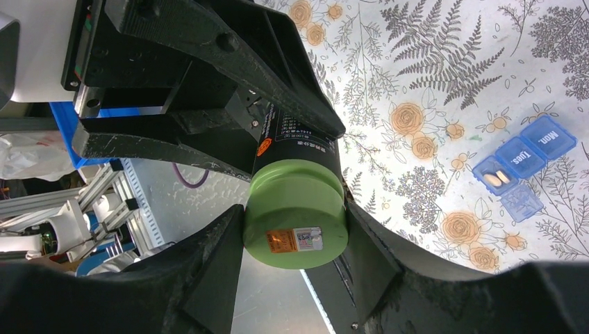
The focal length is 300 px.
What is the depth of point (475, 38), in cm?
32.4
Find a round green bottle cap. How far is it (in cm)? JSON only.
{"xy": [295, 229], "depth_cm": 13.1}
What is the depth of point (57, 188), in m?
2.13
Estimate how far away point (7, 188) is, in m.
1.91
